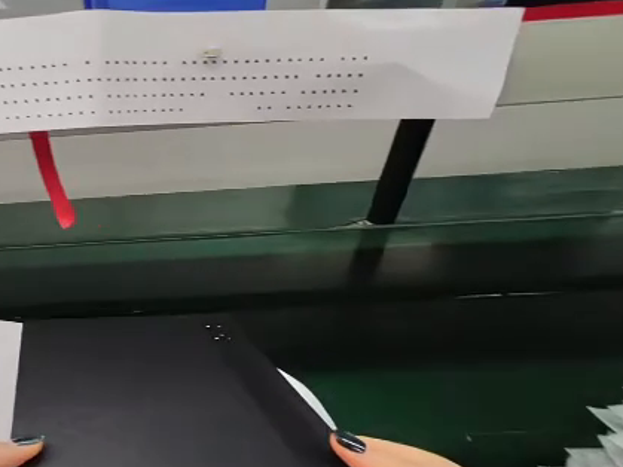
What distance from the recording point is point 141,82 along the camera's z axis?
22.8 centimetres

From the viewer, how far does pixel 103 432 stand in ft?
0.620

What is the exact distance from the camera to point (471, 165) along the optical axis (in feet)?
6.155

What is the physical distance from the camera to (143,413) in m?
0.211

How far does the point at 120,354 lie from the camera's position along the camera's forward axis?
25.9cm

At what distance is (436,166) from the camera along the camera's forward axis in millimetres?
1795

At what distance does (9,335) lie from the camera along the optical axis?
9.97 inches

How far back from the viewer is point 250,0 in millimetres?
608
